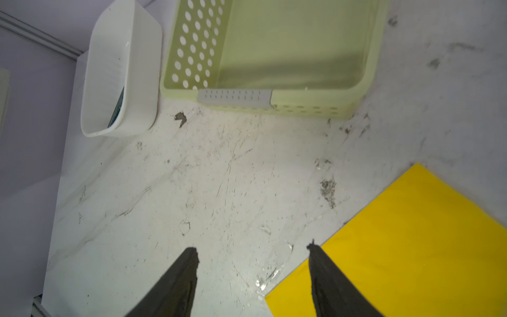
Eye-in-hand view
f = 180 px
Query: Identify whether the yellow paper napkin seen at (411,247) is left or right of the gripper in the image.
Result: right
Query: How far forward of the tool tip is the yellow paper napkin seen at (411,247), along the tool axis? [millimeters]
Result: 38mm
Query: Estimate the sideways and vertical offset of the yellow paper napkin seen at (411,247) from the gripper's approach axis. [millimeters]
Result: right: 138mm; down: 47mm
